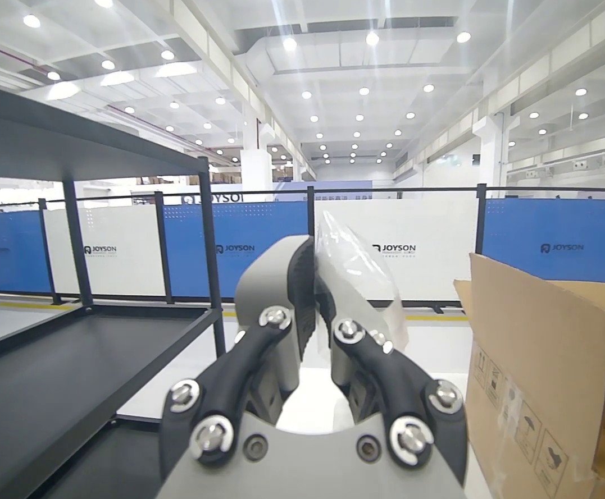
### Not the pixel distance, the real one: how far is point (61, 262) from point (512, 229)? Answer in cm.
440

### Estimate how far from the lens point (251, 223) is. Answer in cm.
251

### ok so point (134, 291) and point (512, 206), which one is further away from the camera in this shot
point (134, 291)

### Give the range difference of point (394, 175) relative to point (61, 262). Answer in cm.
473

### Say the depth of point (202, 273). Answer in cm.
263

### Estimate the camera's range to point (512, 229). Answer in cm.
219

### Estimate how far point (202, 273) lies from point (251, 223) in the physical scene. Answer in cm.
71

